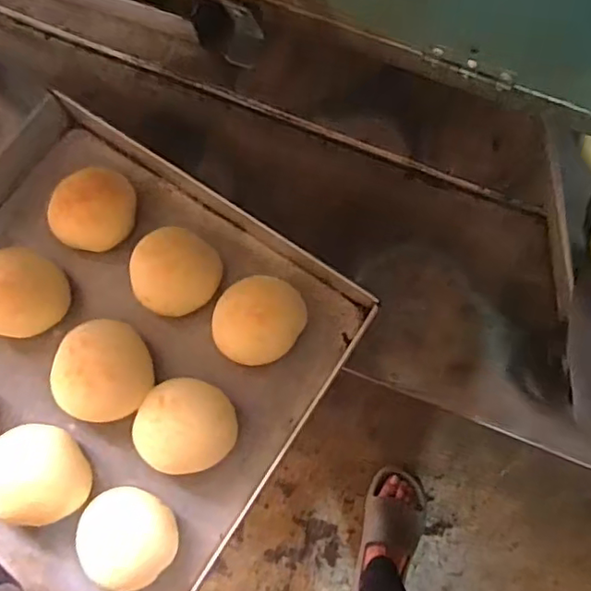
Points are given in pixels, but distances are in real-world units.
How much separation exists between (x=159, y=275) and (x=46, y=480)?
231 mm

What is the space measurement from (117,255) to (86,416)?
0.617ft

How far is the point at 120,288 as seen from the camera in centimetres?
70.8

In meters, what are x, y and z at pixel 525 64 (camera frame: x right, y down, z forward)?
(0.287, -0.285, 0.725)

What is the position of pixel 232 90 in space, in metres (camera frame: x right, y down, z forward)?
(-0.076, -0.254, 0.759)

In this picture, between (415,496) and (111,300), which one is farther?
(415,496)

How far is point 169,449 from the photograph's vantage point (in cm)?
61.4

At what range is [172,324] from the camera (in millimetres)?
699

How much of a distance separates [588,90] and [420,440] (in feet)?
2.629

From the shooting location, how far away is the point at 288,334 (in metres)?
0.648

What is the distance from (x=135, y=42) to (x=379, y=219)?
1.223 feet

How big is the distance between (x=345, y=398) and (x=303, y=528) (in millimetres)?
291

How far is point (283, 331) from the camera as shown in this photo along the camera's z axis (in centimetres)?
64.2

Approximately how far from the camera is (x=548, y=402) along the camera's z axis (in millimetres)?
658

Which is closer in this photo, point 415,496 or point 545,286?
point 545,286

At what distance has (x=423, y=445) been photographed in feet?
4.164

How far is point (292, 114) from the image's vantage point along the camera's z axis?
744 millimetres

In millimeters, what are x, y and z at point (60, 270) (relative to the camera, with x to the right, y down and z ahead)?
(-260, -27, 693)

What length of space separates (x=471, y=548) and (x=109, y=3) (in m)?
1.184

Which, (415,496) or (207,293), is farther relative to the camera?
(415,496)

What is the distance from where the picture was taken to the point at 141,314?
2.308ft
